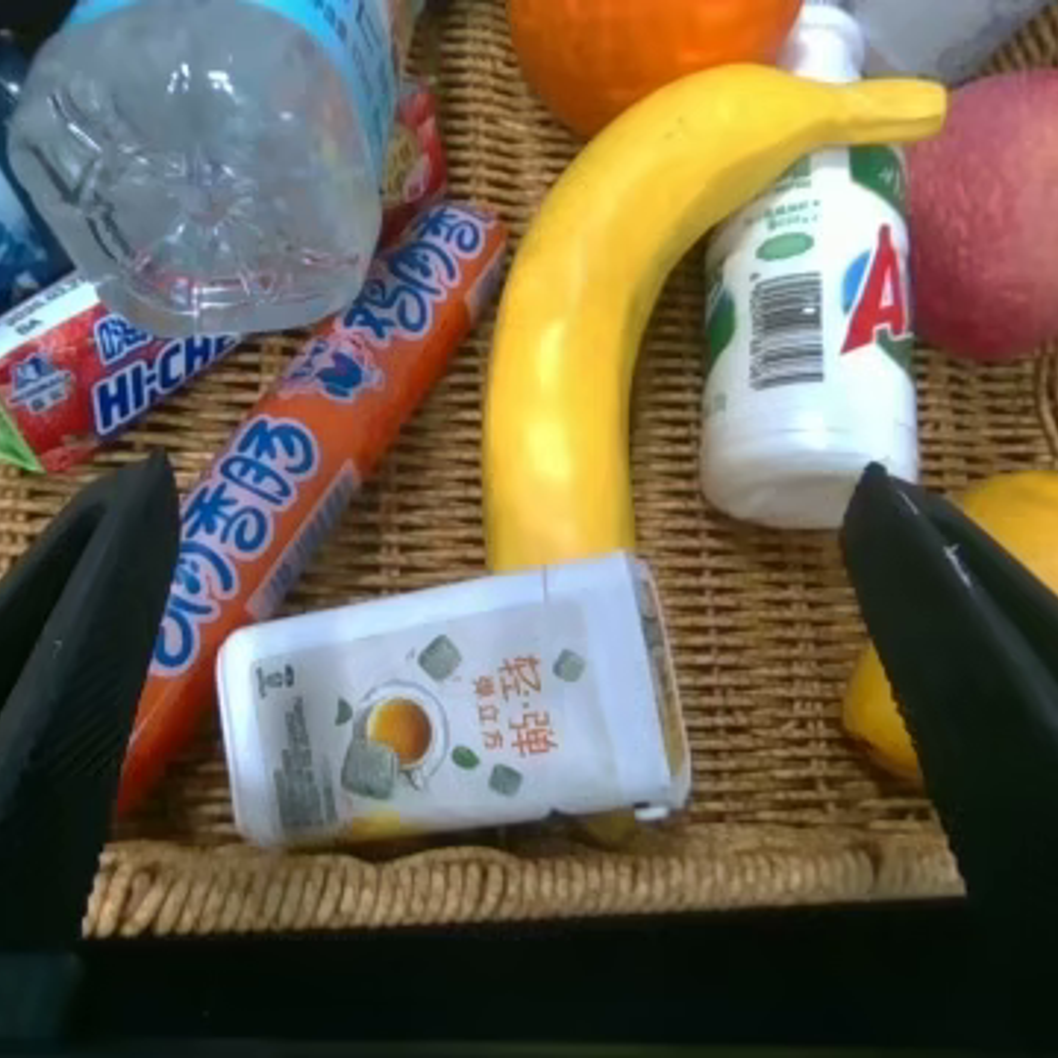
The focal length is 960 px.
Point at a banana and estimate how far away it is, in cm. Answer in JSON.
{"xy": [580, 324], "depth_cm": 21.4}
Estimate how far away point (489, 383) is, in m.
0.21
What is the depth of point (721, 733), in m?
0.24
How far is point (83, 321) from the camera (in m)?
0.20
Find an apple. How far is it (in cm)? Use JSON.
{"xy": [1024, 177], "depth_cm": 24.1}
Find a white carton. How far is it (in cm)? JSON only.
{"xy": [448, 709], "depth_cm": 16.5}
